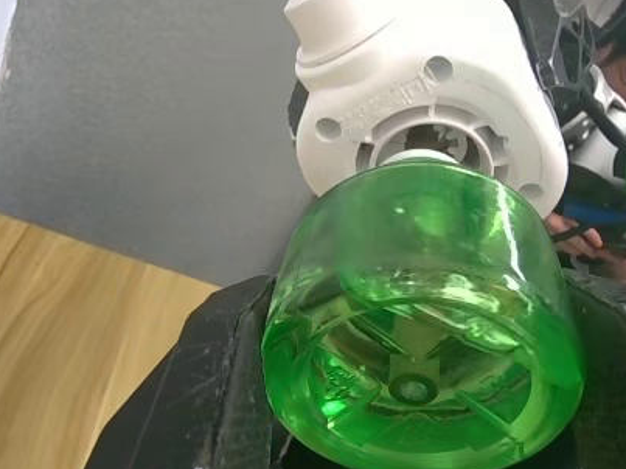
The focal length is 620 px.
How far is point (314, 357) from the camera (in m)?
0.086
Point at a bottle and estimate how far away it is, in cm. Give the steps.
Location: (418, 317)
Edges: (266, 320), (573, 320)
Size in pixels = 573 - 266 = 307 px
True size ≈ 4.1 cm
Distance = focal length × true size / size in pixels = 620 × 4.1 / 307 = 8.3 cm
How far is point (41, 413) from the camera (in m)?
0.389
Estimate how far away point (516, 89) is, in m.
0.115
